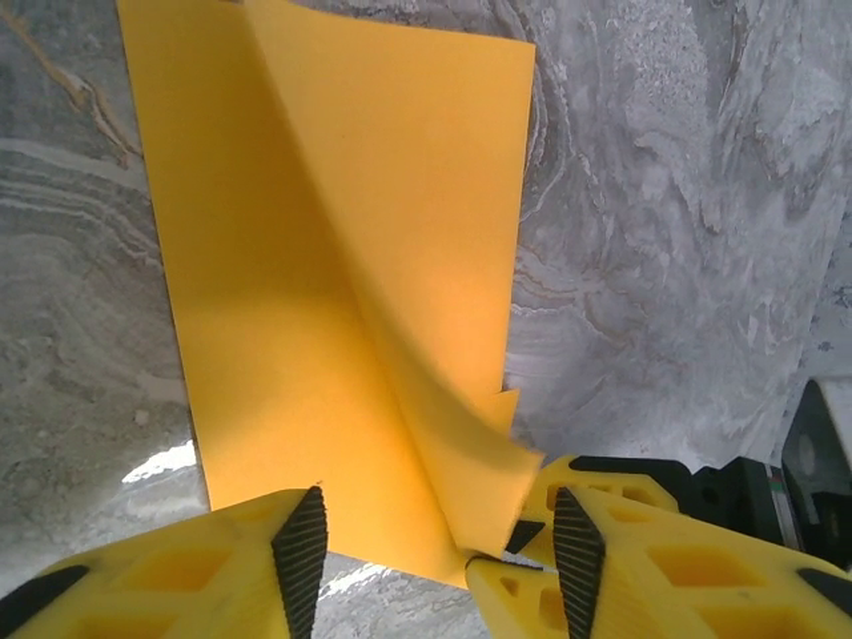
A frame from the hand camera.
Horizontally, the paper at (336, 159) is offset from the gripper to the left.
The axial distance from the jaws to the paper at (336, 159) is 4.5 cm.
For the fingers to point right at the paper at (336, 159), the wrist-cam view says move up.
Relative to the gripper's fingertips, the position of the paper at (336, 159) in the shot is higher.
